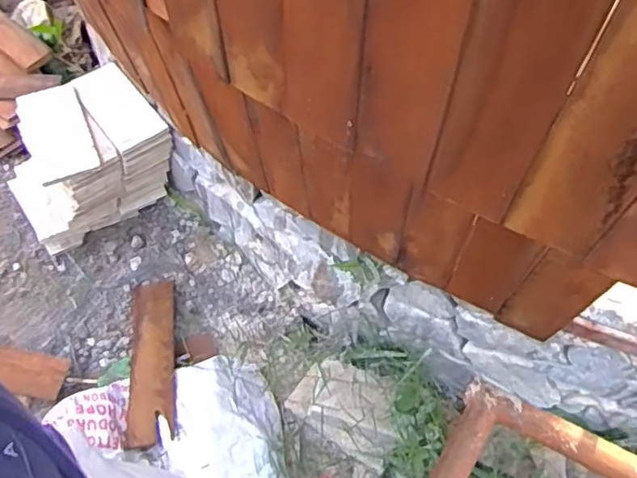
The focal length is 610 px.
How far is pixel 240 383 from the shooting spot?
1.105 m

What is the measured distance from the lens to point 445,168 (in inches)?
21.57

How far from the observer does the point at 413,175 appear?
591 mm

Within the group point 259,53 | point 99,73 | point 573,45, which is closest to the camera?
point 573,45

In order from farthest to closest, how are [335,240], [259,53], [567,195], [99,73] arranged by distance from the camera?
[99,73] → [335,240] → [259,53] → [567,195]

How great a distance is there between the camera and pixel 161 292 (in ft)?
4.077

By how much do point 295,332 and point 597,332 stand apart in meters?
0.585

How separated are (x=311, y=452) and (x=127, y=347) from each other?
1.368 ft

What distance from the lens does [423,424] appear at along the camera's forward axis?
1039 mm

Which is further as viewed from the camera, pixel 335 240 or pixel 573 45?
pixel 335 240

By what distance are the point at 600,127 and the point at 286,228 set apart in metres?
0.711

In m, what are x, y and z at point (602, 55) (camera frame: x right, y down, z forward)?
(0.176, -0.114, 0.379)

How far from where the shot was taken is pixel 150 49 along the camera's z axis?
0.902m

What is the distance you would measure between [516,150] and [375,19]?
14.9 cm

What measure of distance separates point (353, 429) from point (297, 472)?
125mm

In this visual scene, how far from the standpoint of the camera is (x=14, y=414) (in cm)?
30.3

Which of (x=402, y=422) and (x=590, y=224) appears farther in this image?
(x=402, y=422)

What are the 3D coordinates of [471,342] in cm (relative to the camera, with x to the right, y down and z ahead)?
(25.0, 17.0, 99.8)

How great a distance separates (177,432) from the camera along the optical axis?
40.11 inches

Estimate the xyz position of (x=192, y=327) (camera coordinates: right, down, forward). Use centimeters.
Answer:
(-25.1, 17.7, 122.3)

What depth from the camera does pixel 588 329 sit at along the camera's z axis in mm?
807

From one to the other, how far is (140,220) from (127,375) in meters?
0.349
